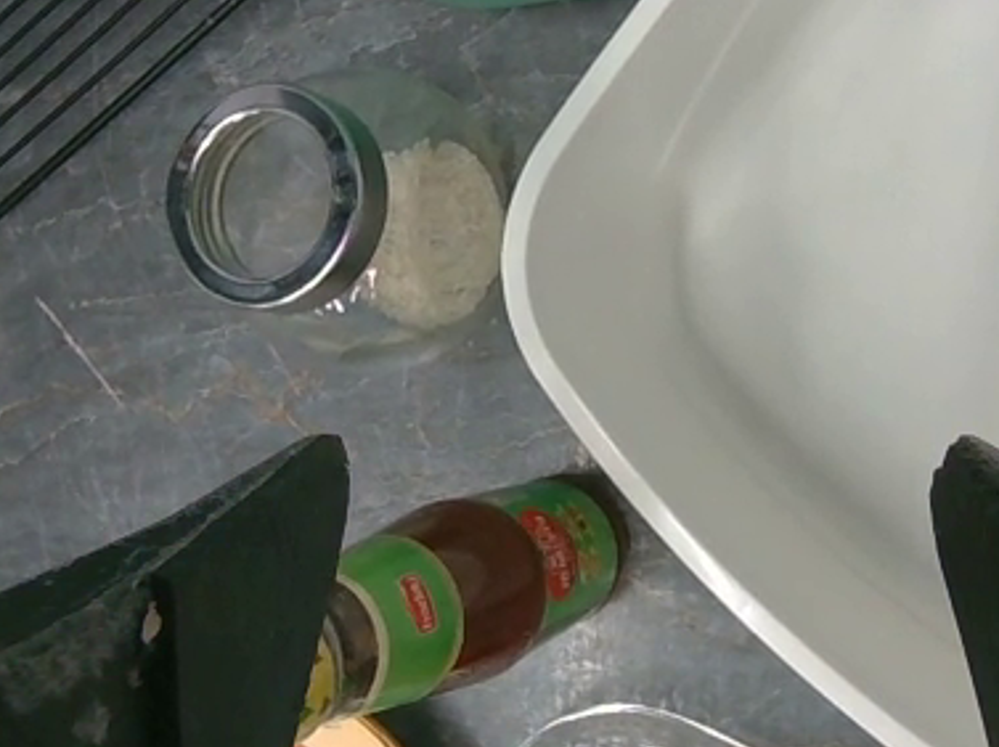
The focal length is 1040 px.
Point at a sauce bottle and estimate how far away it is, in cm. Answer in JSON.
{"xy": [446, 594], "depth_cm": 25.7}
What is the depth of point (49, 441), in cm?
45.5
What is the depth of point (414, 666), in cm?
24.2
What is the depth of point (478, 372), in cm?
39.9
